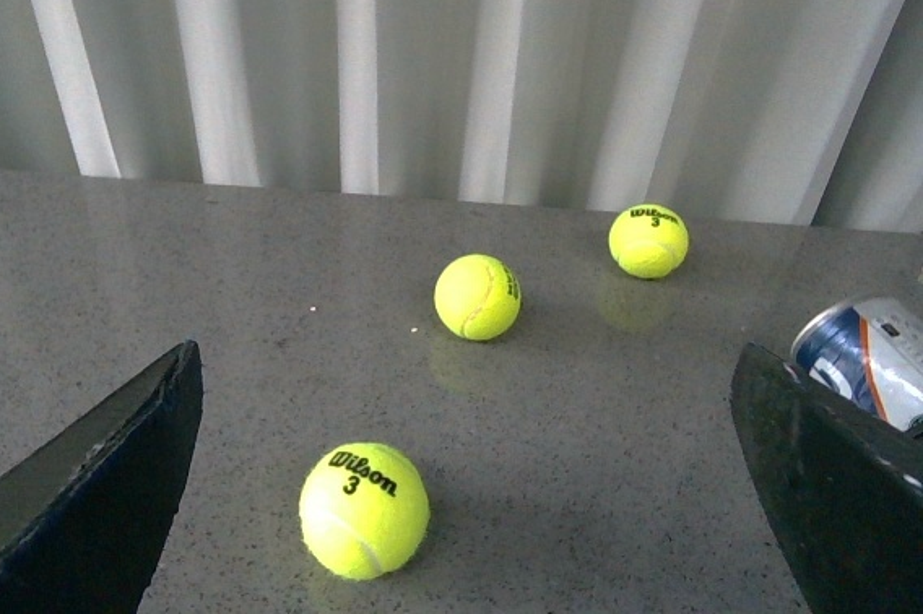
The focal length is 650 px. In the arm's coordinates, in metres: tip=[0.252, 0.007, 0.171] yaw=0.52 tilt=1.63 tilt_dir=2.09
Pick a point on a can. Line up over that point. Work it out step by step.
Can: at (860, 346)
Spot straight below the gripper: below the picture
Gap right in the picture ≈ 0.266 m
Gap up in the picture ≈ 0.226 m
Picture right, in the arm's axes = (cos(yaw), sin(yaw)) = (cos(0.52), sin(0.52)) = (0.868, 0.497)
Picture up, in the arm's axes = (-sin(yaw), cos(yaw)) = (-0.497, 0.868)
Move = gap right · picture right + gap up · picture up = 0.266 · (0.868, 0.497) + 0.226 · (-0.497, 0.868) = (0.119, 0.328) m
Goal = tip + move = (0.252, 0.007) + (0.119, 0.328) = (0.371, 0.335) m
Distance to move = √(0.119² + 0.328²) = 0.349 m
Already lined up (within 0.02 m)? 0.349 ≥ 0.02, so no
